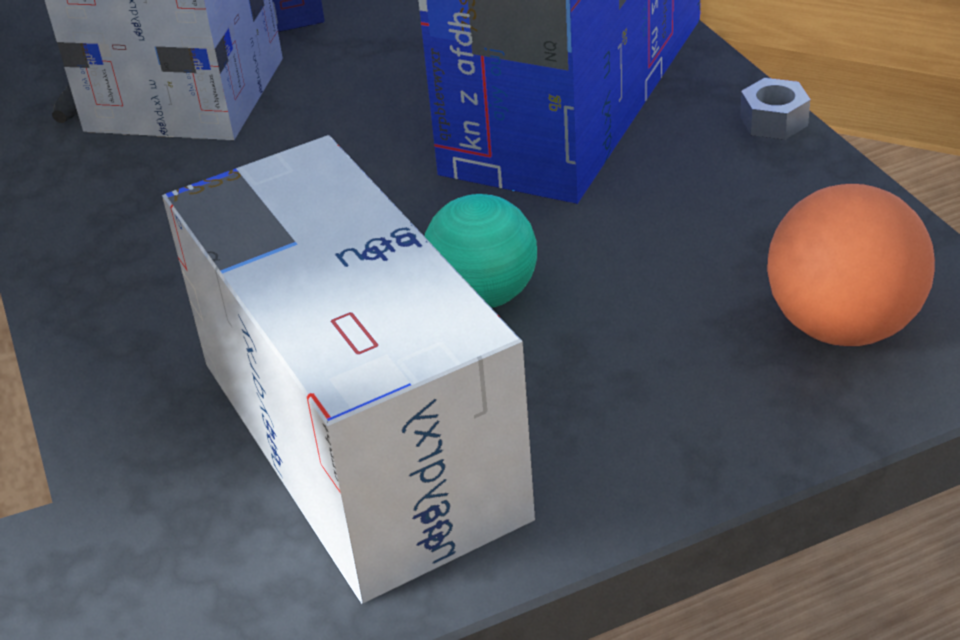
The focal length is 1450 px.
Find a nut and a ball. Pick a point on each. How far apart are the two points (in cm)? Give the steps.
Nut: at (774, 108), depth ≈ 61.4 cm
Ball: at (486, 245), depth ≈ 51.9 cm
Difference across the image ≈ 13.8 cm
Depth difference = 61.4 − 51.9 = 9.5 cm
Total distance = √(difference across the image² + depth difference²) = √(13.8² + 9.5²) = 16.8 cm
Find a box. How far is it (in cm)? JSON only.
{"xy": [357, 363], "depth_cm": 41.2}
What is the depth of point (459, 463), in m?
0.431
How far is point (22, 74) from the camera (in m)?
0.710
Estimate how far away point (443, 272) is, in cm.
44.1
